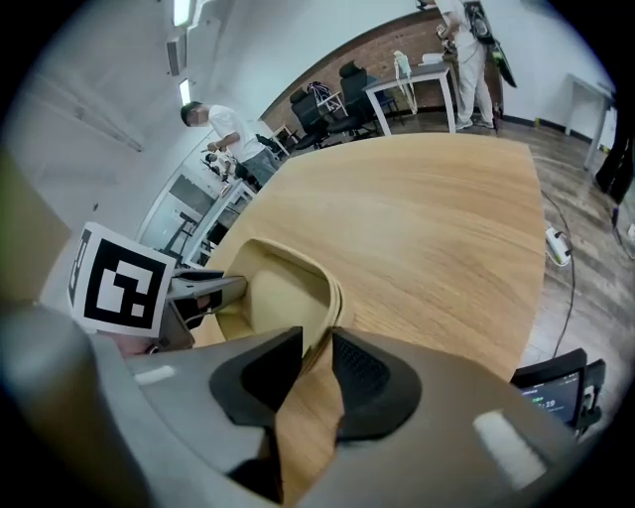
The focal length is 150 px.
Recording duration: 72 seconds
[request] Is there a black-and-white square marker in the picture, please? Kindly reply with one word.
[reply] Yes
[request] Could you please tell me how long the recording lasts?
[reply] 72 seconds
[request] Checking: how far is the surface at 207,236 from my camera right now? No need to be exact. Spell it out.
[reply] two hundred nineteen centimetres
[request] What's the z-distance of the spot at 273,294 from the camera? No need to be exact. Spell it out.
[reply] sixteen centimetres
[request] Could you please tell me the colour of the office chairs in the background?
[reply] The office chairs are black.
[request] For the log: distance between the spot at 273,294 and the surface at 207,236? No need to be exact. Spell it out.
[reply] two hundred seventy-six centimetres
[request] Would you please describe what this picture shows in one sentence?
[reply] A wide-angle view over a gripper shows a wooden table with a beige container on it, in a room with people, desks and chairs in the background.
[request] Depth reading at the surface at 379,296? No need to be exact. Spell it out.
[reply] fourteen centimetres
